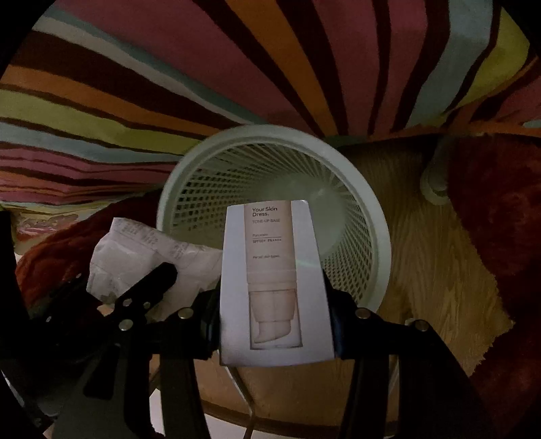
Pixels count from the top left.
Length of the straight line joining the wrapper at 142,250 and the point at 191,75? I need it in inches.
4.6
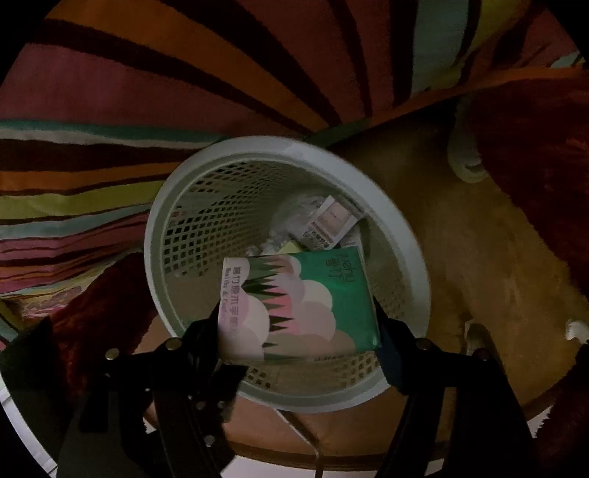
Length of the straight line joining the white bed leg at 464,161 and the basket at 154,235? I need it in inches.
15.6
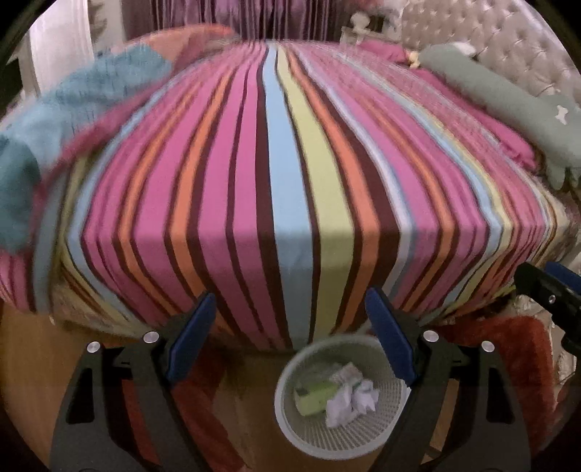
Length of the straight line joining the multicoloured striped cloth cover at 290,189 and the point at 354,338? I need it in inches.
12.1
